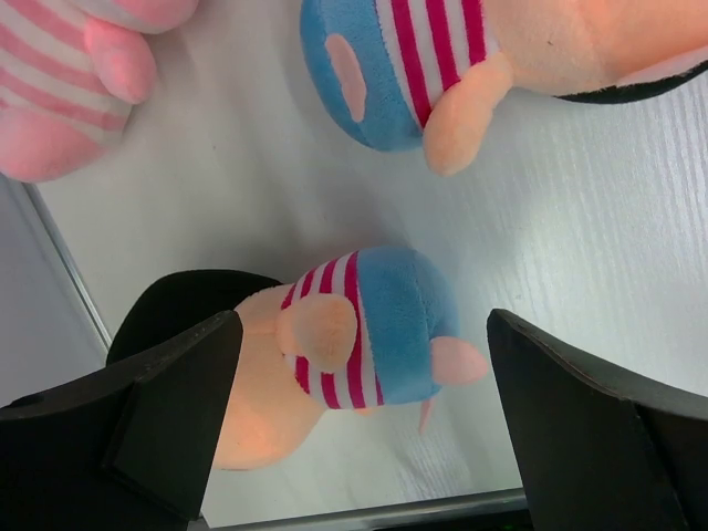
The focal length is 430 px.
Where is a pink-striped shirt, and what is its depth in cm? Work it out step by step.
Position in the image: (436, 39)
Endpoints: (392, 66), (491, 32)
Size in pixels = sqrt((491 - 392)^2 + (66 - 32)^2) = 105 px
Actual size: about 3.5 cm
Depth = focal length * actual size / size in pixels = 430 * 3.5 / 105 = 14.3 cm
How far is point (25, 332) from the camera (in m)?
0.32
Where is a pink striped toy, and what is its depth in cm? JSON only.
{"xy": [409, 72], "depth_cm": 15.4}
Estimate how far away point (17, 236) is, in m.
0.31
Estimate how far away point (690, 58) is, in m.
0.13
